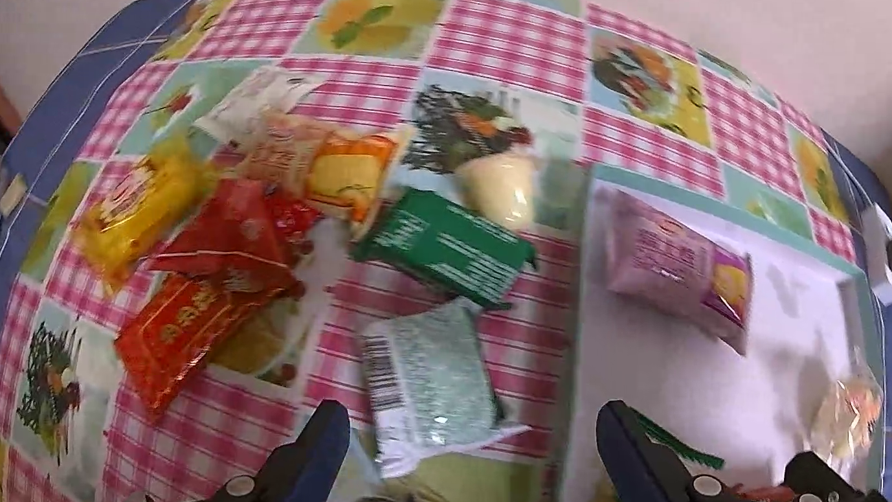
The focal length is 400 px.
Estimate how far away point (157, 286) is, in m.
0.184
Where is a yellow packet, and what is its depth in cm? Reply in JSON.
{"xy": [142, 207], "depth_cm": 16.0}
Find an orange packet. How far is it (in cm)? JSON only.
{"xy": [349, 168], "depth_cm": 18.2}
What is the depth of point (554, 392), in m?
0.192
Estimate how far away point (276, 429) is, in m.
0.170
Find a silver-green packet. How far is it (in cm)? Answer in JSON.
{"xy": [427, 382], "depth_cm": 16.1}
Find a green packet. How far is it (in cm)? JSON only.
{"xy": [446, 246], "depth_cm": 18.4}
